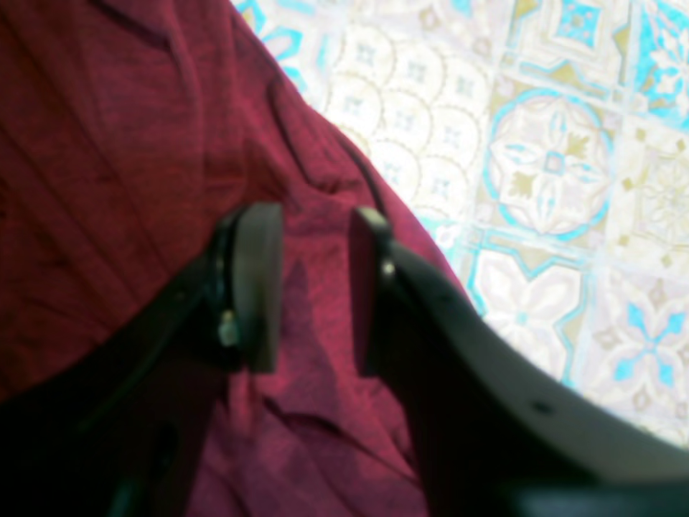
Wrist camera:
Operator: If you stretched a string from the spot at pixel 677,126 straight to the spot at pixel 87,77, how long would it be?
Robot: About 33.5 cm
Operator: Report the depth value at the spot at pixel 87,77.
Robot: About 15.1 cm
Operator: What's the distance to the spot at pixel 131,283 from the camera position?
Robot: About 14.1 cm
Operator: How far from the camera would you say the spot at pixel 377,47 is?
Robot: About 20.4 cm
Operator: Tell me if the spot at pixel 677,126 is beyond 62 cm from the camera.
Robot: No
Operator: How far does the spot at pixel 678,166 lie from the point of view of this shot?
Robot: About 26.5 cm
